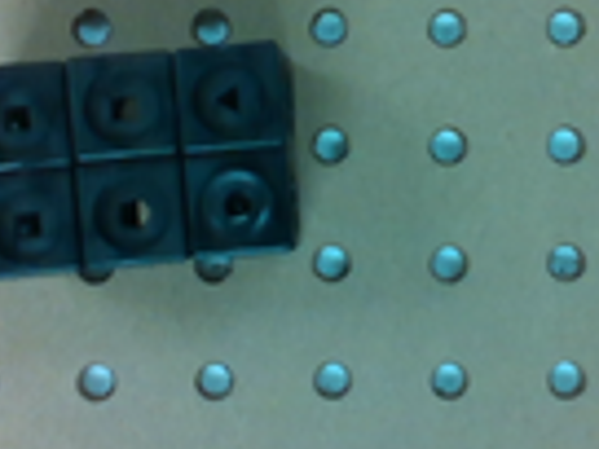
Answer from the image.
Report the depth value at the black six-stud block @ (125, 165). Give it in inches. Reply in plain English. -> The black six-stud block @ (125, 165) is at a depth of 10.0 in.
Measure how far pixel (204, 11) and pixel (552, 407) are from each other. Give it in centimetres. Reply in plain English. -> The straight-line distance between pixel (204, 11) and pixel (552, 407) is 11.4 cm.
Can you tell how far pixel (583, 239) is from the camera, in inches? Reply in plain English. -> Pixel (583, 239) sits 11.4 in from the camera.
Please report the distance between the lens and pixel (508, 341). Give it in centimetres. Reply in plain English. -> The depth of pixel (508, 341) is 29.0 cm.
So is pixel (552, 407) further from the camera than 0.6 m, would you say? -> No.
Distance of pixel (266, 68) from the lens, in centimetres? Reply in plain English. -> The estimated depth of pixel (266, 68) from the camera is 25.3 cm.
